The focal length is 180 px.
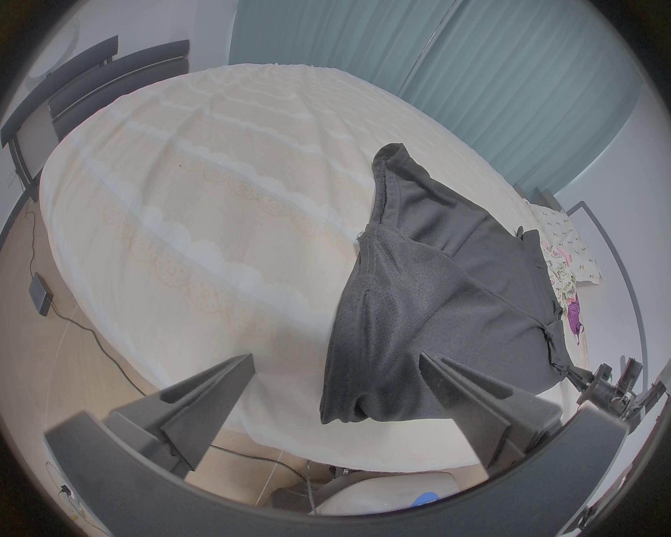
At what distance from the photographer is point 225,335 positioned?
0.271 ft

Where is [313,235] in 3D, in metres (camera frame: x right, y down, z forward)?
(-0.015, -0.023, 0.127)

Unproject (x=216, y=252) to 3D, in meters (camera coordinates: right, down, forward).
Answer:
(-0.071, -0.010, 0.098)

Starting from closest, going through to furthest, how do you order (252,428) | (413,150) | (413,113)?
(252,428)
(413,150)
(413,113)

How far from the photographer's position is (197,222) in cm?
10.0

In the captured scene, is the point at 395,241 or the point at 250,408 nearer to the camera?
the point at 250,408

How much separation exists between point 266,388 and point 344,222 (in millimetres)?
125

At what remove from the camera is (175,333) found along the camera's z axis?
0.244ft

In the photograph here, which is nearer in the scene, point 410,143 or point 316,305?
point 316,305

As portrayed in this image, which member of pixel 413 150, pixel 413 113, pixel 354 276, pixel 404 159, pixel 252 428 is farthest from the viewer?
pixel 413 113

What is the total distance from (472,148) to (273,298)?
1.817m

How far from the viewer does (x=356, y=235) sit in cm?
14.1

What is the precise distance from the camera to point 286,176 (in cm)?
14.6

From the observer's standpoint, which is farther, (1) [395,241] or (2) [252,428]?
(1) [395,241]

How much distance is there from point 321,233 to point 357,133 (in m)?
0.223

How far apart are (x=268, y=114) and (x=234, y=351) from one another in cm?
28.3

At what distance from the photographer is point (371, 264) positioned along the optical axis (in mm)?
119

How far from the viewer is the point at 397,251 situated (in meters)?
0.126

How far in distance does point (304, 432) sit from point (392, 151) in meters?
0.273

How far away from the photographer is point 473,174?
43.5 centimetres

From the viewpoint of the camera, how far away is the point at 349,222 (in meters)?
0.145

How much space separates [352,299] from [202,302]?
0.085 meters

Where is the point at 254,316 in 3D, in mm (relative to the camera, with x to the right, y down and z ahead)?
(-43, 26, 91)
